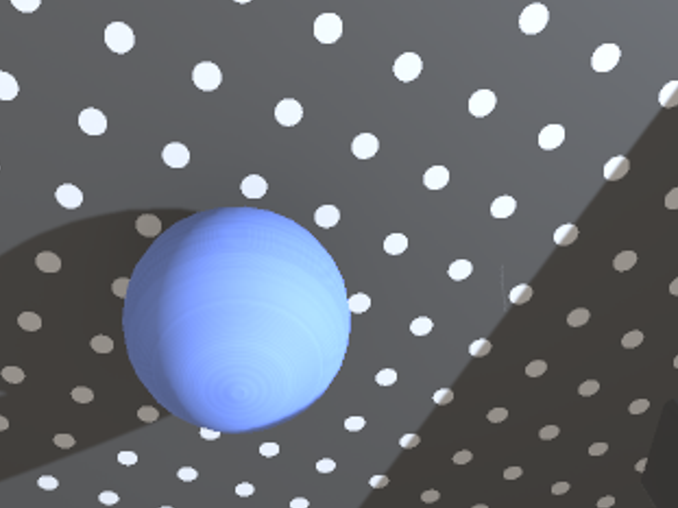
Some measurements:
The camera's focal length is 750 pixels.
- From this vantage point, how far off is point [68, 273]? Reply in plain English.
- The z-distance from the camera to point [68, 273] is 14.5 centimetres.
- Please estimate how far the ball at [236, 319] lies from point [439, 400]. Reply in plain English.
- The ball at [236, 319] and point [439, 400] sit about 7.6 centimetres from each other.
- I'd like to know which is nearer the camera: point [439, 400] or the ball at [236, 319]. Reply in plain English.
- Between point [439, 400] and the ball at [236, 319], the lens is nearest to the ball at [236, 319].
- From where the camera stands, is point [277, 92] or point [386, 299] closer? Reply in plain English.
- Between point [277, 92] and point [386, 299], the one more in the foreground is point [277, 92].
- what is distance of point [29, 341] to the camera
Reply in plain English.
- The scene depth at point [29, 341] is 15.2 centimetres.
